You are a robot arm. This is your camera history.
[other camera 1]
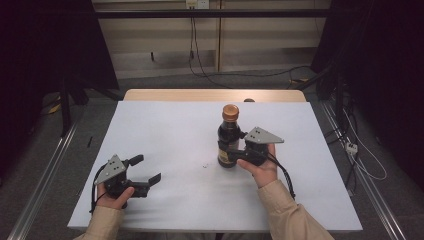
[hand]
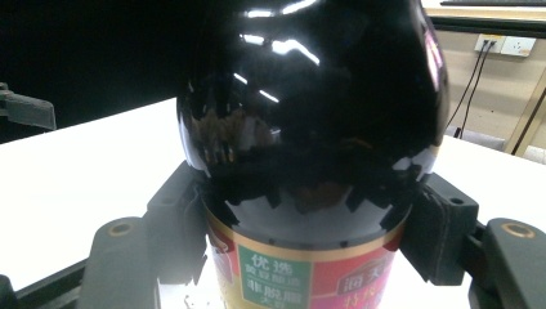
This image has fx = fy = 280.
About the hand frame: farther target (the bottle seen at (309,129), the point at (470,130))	point at (470,130)
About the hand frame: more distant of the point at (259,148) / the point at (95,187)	point at (95,187)
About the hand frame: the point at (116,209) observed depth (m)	0.268
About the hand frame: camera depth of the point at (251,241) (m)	0.063
